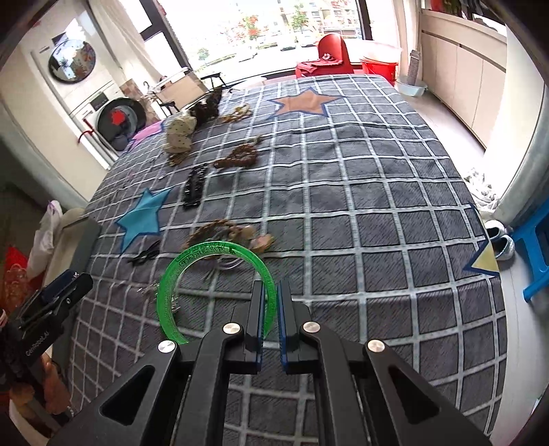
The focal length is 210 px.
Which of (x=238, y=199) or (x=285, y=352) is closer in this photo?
(x=285, y=352)

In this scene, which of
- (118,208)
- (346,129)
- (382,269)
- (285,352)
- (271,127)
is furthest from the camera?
(118,208)

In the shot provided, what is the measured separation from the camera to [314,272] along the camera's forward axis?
16.8cm

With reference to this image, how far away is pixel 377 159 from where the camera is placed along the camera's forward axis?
8.30 inches

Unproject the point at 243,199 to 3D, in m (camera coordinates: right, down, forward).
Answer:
(-0.028, -0.039, 0.233)

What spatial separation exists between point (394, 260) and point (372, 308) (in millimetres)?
45

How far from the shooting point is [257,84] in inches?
59.36

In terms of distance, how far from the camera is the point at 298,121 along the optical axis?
0.293 metres

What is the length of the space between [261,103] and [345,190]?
0.292 metres

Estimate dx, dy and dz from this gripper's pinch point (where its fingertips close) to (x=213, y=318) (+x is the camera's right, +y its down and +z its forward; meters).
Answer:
(-0.049, 0.037, 0.042)

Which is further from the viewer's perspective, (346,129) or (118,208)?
(118,208)

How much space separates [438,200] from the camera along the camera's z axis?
0.164 m

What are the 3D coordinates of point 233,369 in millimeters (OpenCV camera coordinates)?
(-12, 46, 61)

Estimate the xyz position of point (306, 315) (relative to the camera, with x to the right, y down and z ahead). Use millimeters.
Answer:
(16, 35, 86)

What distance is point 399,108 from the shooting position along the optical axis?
25.9cm

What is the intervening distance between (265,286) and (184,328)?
0.356 feet

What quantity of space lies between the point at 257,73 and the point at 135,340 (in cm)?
224.2

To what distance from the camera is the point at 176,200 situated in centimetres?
27.2

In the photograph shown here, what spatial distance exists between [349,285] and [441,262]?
0.089 m

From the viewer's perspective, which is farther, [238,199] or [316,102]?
[316,102]

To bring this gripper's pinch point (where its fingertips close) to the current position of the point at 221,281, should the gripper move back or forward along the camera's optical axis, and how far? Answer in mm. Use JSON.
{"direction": "forward", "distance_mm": 58}

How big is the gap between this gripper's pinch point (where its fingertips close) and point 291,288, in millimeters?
42

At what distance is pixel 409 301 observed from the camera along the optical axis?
131 mm

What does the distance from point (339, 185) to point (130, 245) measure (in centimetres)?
28.4

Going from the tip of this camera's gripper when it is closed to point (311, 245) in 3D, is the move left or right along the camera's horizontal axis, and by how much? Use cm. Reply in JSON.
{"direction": "right", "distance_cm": 3.6}

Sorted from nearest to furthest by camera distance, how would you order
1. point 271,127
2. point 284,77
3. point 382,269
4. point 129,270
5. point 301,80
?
point 382,269 → point 129,270 → point 271,127 → point 301,80 → point 284,77

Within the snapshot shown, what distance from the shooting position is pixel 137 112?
1.366m
